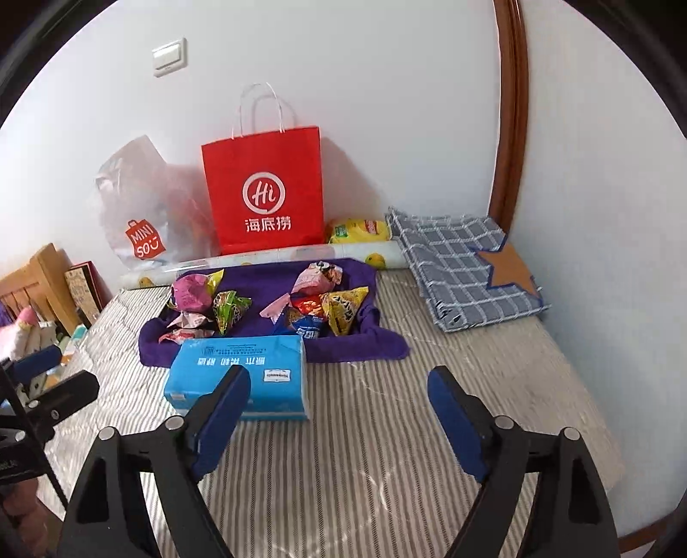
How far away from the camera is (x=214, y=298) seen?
37.7 cm

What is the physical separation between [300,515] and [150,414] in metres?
0.22

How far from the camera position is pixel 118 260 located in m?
0.61

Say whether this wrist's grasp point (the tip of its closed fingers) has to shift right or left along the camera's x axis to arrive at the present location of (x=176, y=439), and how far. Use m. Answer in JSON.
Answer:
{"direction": "left", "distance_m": 0.051}

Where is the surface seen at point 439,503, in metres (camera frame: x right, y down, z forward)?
(0.096, 0.195, 0.181)

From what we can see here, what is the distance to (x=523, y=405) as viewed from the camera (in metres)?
0.26

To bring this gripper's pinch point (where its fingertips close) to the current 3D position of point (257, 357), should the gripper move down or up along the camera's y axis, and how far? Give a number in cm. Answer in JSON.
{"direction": "down", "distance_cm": 2.5}

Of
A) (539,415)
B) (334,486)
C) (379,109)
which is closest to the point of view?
(334,486)

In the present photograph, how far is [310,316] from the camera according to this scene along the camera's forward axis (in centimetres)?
35.9

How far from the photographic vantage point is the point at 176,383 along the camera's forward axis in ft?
0.75

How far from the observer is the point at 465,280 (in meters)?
0.43

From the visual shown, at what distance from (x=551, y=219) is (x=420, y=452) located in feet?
1.79

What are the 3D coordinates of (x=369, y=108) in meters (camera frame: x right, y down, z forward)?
(0.065, -0.406, 0.459)

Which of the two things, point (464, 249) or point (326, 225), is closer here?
point (464, 249)

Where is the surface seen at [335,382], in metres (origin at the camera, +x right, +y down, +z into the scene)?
(-0.004, 0.102, 0.309)

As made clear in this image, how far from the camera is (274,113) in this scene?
0.45 meters

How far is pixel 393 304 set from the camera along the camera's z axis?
1.421ft

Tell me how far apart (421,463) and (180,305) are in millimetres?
378

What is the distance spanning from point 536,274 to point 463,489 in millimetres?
531

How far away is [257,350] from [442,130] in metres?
0.60

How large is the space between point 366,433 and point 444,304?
0.22m

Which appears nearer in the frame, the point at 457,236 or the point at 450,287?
the point at 450,287

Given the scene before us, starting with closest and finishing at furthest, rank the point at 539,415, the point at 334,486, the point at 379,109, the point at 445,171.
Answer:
1. the point at 334,486
2. the point at 539,415
3. the point at 379,109
4. the point at 445,171

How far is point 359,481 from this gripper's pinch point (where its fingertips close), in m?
0.16

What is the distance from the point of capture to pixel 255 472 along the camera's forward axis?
0.692 ft

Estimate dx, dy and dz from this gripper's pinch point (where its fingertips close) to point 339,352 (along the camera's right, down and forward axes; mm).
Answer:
(-1, 31, 196)

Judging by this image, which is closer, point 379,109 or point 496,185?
point 379,109
